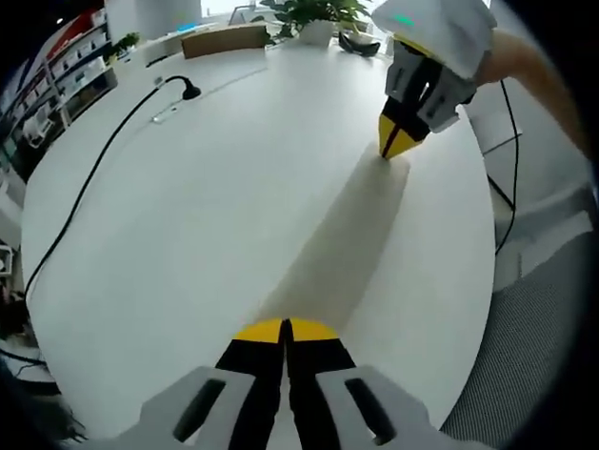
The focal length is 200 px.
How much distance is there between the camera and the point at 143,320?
0.127 m

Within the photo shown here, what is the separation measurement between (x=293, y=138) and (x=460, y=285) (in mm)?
277

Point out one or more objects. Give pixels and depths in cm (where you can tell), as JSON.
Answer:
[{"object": "brown box", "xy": [223, 38]}, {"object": "white round table", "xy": [205, 216], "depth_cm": 18.1}, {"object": "black cable", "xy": [97, 165]}, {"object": "potted plant", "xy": [314, 14]}]

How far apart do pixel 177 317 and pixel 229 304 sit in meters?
0.050

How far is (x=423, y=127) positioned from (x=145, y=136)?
381mm

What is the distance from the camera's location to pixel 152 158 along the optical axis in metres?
0.212

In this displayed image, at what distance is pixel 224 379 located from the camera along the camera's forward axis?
0.172 feet

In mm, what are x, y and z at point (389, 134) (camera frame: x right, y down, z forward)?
(95, -94, 180)

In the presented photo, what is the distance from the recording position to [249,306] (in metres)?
0.149

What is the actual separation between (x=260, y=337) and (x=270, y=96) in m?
0.349

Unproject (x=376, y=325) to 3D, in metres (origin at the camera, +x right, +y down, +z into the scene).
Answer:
(0.067, 0.086, 0.150)

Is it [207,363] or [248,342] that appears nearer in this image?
[248,342]

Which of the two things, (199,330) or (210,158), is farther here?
(210,158)

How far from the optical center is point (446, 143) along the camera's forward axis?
12.07 inches

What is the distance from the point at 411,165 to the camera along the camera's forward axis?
0.249m

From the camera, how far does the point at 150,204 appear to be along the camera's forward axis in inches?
7.12

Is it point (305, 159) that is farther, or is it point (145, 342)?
point (305, 159)

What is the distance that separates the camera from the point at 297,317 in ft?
0.488
